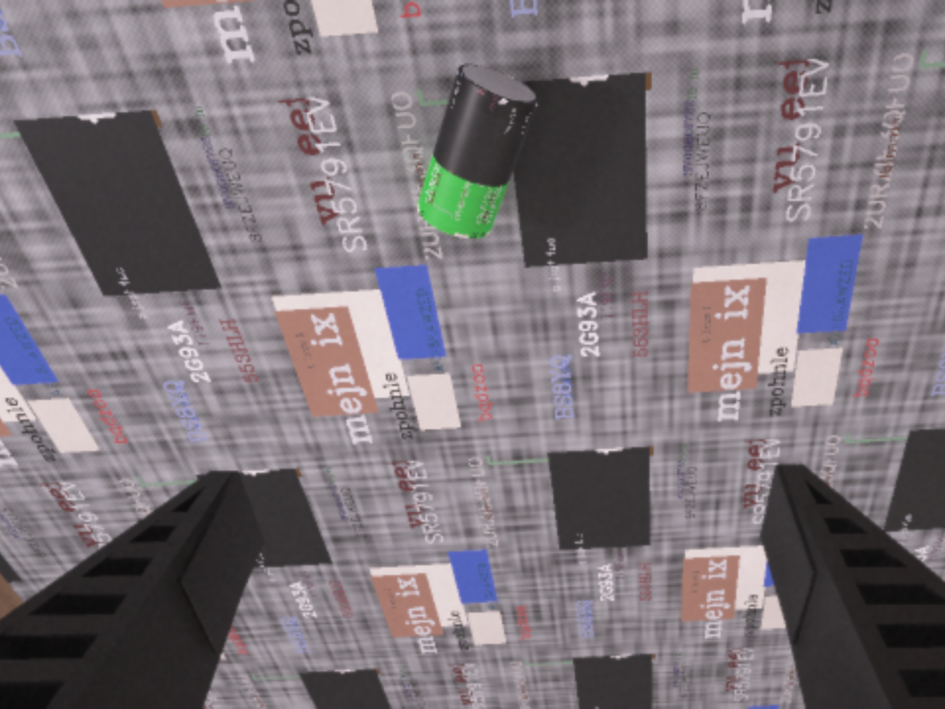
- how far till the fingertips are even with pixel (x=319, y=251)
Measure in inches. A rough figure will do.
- approx. 9 in
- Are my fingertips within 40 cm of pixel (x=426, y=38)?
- yes
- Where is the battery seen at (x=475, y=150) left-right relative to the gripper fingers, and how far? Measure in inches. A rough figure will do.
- left 1 in
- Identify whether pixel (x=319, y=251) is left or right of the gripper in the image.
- left
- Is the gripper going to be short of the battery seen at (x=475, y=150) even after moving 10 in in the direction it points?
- no
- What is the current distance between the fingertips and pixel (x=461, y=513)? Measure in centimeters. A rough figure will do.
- approx. 33 cm
